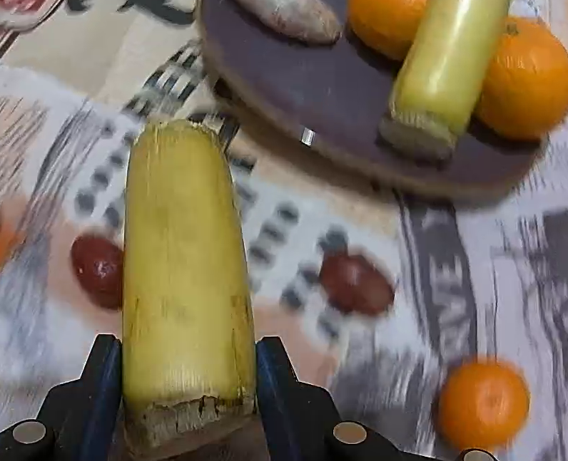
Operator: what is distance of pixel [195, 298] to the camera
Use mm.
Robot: 109 millimetres.
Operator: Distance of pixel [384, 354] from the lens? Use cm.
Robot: 14.9 centimetres.
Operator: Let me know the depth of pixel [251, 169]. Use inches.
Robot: 7.1 inches.
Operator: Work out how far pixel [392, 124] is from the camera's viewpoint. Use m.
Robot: 0.168 metres.
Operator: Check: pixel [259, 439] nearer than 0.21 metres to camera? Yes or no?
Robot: Yes.
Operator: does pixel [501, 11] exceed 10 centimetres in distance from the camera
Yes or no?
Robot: Yes.
